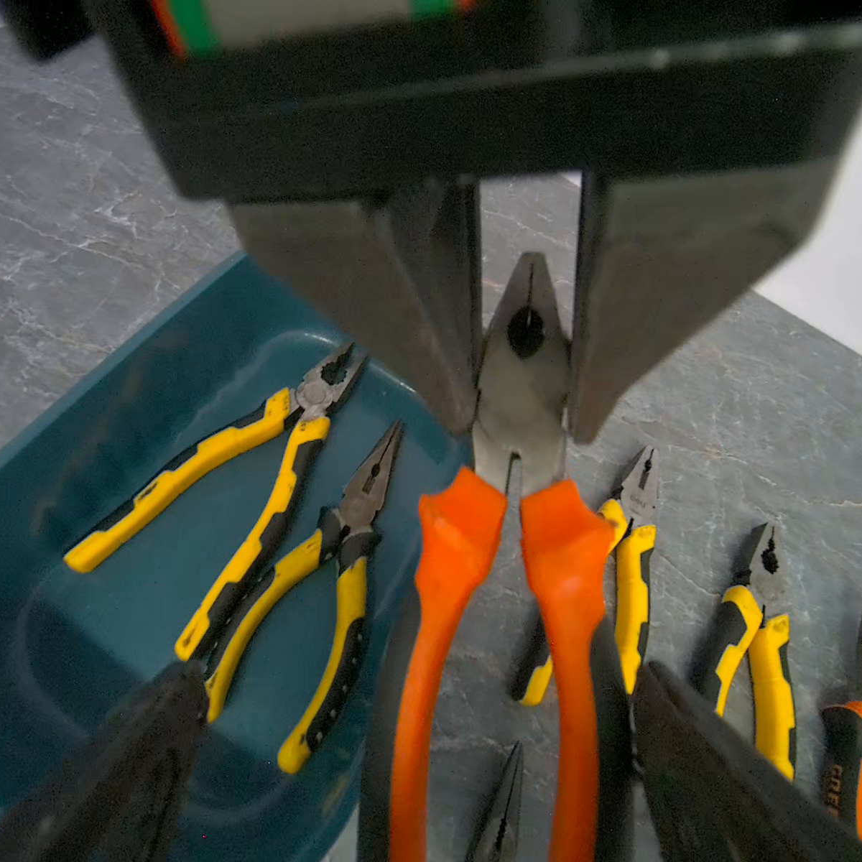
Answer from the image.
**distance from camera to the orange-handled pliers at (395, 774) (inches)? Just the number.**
3.3

